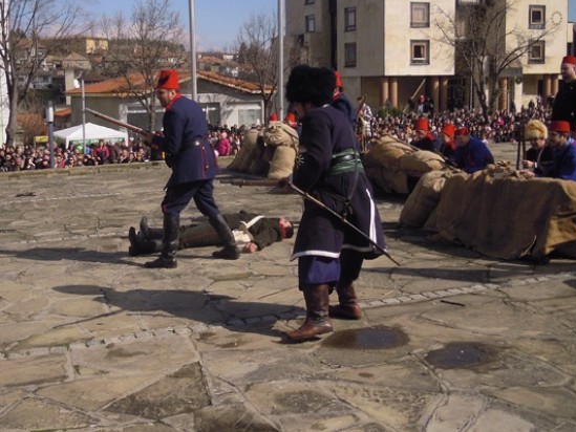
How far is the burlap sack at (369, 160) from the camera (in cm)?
1175.8
